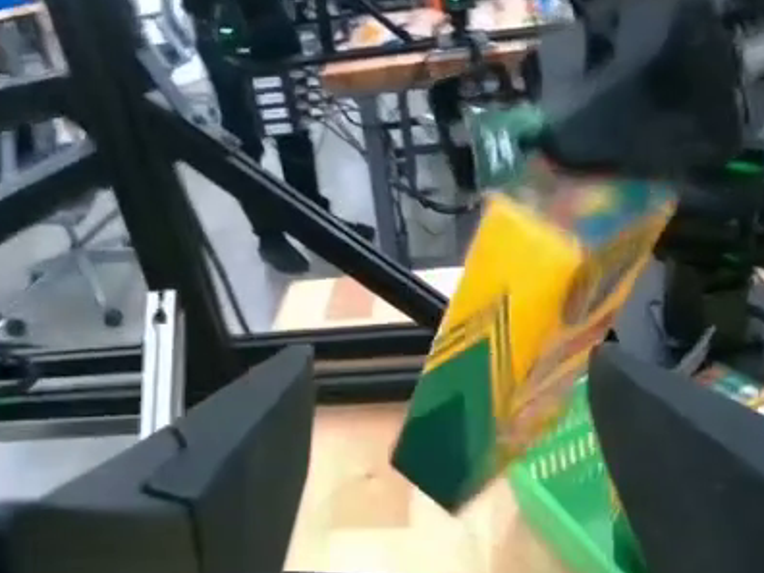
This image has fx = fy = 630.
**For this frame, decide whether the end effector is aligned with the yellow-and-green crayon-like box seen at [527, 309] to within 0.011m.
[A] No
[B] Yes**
[A] No

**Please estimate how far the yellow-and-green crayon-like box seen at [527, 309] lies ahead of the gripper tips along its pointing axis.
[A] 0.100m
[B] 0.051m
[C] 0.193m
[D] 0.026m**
[B] 0.051m

